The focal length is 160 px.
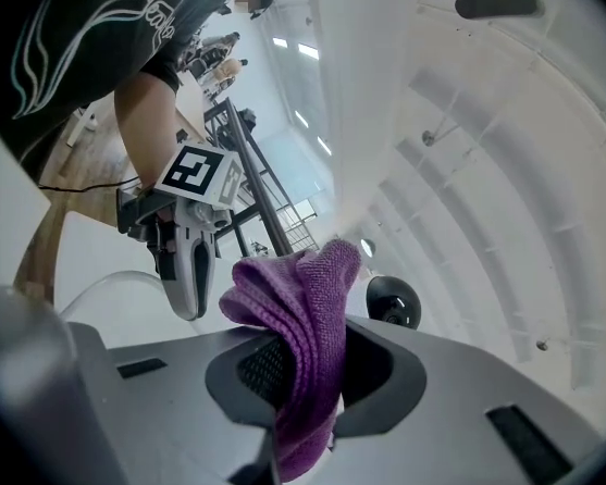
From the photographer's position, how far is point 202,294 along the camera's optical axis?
20.7 centimetres

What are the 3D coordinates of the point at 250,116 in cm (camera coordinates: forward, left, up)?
(266.7, 106.4, 241.5)

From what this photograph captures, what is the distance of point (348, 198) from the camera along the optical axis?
17.494ft

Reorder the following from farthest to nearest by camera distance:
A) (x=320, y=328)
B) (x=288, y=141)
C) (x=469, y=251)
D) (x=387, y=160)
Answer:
(x=288, y=141)
(x=387, y=160)
(x=469, y=251)
(x=320, y=328)

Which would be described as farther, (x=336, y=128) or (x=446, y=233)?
(x=446, y=233)

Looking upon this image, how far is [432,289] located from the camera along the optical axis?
436.8 centimetres

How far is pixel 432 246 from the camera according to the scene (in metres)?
3.83

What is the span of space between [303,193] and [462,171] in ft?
17.31

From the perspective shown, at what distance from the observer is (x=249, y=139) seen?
2.06m

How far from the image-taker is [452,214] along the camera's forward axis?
2.67 metres

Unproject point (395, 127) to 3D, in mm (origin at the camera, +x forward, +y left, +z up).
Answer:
(2829, -2004, 2552)

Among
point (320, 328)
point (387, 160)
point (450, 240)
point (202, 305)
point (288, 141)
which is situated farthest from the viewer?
point (288, 141)

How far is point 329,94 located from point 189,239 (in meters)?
2.99

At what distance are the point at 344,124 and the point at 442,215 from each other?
2.98m

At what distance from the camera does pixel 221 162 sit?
0.17 meters

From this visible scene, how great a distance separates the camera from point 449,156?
6.819 feet

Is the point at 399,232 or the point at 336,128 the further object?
the point at 399,232

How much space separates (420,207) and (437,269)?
1949mm

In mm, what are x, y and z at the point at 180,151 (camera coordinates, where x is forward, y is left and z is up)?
(160, 150, 107)

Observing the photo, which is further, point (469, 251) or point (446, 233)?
point (446, 233)

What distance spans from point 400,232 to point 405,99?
12.600 feet

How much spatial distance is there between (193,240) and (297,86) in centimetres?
726.9

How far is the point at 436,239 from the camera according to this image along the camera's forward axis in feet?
11.63
